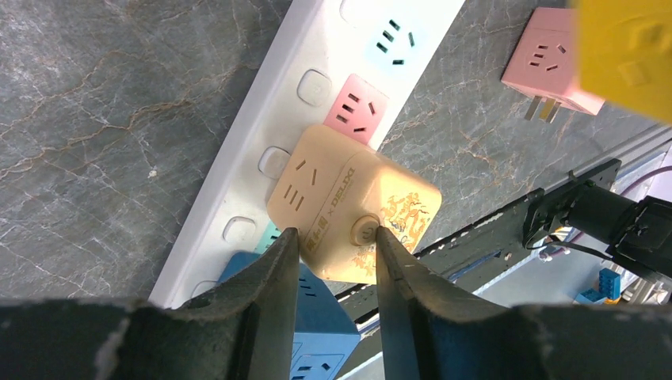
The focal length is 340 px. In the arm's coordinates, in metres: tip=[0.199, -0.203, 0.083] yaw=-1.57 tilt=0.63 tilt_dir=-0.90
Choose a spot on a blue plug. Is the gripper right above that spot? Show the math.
Blue plug: pixel (317, 348)
Spot straight below the gripper: (337, 233)
Offset right in the picture ≈ -0.016 m
Offset up in the picture ≈ -0.057 m
Picture right, in the arm's axes = (cos(yaw), sin(yaw)) = (cos(-1.57), sin(-1.57)) = (0.001, -1.000)
Picture up, in the arm's axes = (-sin(yaw), cos(yaw)) = (1.000, 0.001)
Move = offset right * picture right + offset up * picture up = -0.016 * (0.001, -1.000) + (-0.057) * (1.000, 0.001) = (-0.057, 0.016) m
New position = tip + move = (0.199, -0.203) + (-0.057, 0.016) = (0.142, -0.187) m
Distance to move = sqrt((-0.057)^2 + 0.016^2) = 0.059 m
Lined up (within 0.02 m)? 0.059 >= 0.02, so no
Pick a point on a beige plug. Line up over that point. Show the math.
Beige plug: pixel (353, 206)
Spot straight below the gripper: (337, 233)
Offset right in the picture ≈ 0.003 m
Offset up in the picture ≈ 0.018 m
Picture right, in the arm's axes = (cos(yaw), sin(yaw)) = (cos(-1.57), sin(-1.57)) = (0.001, -1.000)
Picture up, in the arm's axes = (-sin(yaw), cos(yaw)) = (1.000, 0.001)
Move = offset right * picture right + offset up * picture up = 0.003 * (0.001, -1.000) + 0.018 * (1.000, 0.001) = (0.018, -0.003) m
New position = tip + move = (0.199, -0.203) + (0.018, -0.003) = (0.217, -0.206) m
Distance to move = sqrt(0.018^2 + (-0.003)^2) = 0.018 m
Lined up already (within 0.02 m)? 0.018 < 0.02, so yes
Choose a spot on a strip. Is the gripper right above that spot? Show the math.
Strip: pixel (261, 103)
Spot straight below the gripper: (337, 233)
Offset right in the picture ≈ -0.012 m
Offset up in the picture ≈ 0.048 m
Picture right, in the arm's axes = (cos(yaw), sin(yaw)) = (cos(-1.57), sin(-1.57)) = (0.001, -1.000)
Picture up, in the arm's axes = (-sin(yaw), cos(yaw)) = (1.000, 0.001)
Move = offset right * picture right + offset up * picture up = -0.012 * (0.001, -1.000) + 0.048 * (1.000, 0.001) = (0.048, 0.012) m
New position = tip + move = (0.199, -0.203) + (0.048, 0.012) = (0.247, -0.191) m
Distance to move = sqrt(0.048^2 + 0.012^2) = 0.049 m
Lined up (within 0.02 m)? 0.049 >= 0.02, so no
